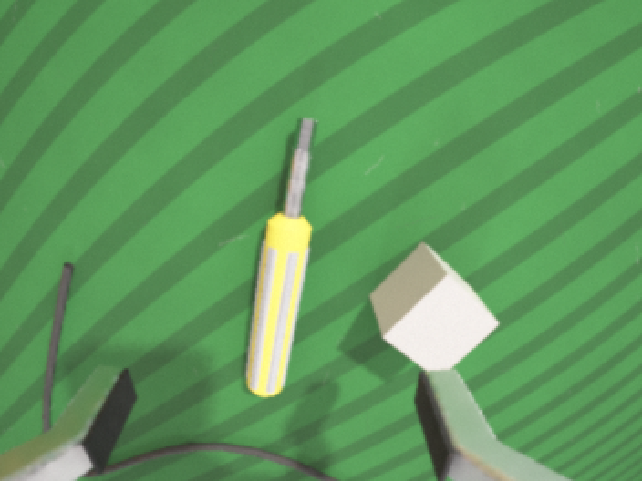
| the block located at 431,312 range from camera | 0.122 metres |
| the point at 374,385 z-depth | 0.167 metres |
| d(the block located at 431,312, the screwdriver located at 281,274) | 0.050 metres |
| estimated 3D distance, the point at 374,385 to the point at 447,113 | 0.116 metres |
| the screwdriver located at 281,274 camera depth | 0.131 metres |
